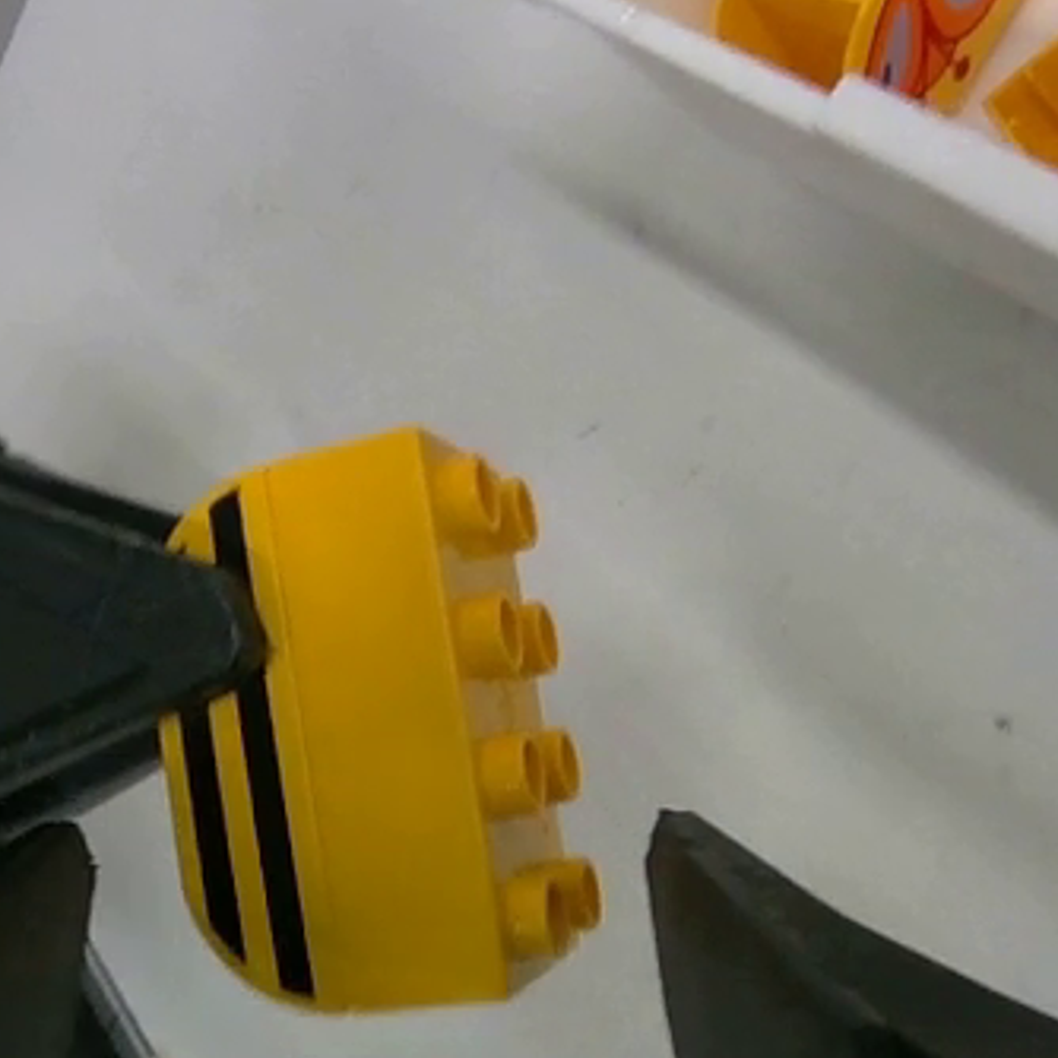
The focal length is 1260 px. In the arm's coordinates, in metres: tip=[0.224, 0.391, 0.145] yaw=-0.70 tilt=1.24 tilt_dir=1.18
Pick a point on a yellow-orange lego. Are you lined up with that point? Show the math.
Yellow-orange lego: pixel (375, 787)
Going straight down, the gripper lands at: (367, 845)
Offset right in the image ≈ 0.010 m
Offset up in the image ≈ 0.004 m
Image right, in the arm's axes = (cos(yaw), sin(yaw)) = (cos(-0.70), sin(-0.70)) = (0.765, -0.644)
Image up, in the arm's axes = (-sin(yaw), cos(yaw)) = (0.644, 0.765)
Move = offset right × image right + offset up × image up = 0.010 × (0.765, -0.644) + 0.004 × (0.644, 0.765) = (0.010, -0.003) m
New position = tip + move = (0.224, 0.391) + (0.010, -0.003) = (0.234, 0.388) m
Distance to move = √(0.010² + (-0.003)²) = 0.010 m
Lined up (within 0.02 m)? 0.010 < 0.02, so yes
